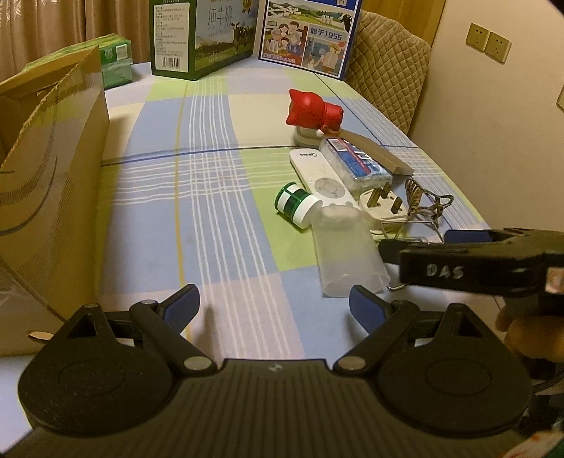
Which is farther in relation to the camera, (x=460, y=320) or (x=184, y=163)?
(x=184, y=163)

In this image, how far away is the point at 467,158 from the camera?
70.2 cm

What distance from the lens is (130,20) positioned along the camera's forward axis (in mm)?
913

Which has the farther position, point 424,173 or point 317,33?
point 317,33

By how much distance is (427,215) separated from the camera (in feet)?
0.89

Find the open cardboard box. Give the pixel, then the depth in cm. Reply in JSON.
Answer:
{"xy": [53, 197], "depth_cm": 11.9}

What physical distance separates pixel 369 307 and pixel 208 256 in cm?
13.7

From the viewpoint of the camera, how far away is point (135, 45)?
1.05 meters

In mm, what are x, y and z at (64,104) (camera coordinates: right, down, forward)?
(-162, -92, 137)

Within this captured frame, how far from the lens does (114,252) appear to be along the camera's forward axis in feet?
0.64

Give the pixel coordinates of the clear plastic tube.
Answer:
(347, 254)

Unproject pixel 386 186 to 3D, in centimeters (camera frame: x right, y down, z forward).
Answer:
(11.3, -3.8, 24.9)

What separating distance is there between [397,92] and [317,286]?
0.82 metres

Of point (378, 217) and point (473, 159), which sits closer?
point (378, 217)

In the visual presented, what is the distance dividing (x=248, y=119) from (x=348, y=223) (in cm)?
23.1

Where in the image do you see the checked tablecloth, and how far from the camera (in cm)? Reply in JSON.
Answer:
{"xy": [219, 197], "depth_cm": 25.3}

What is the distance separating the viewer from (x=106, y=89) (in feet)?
1.34

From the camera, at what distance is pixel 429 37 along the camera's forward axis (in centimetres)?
65.3

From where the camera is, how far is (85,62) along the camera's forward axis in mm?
182

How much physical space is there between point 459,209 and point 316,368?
1.144 feet
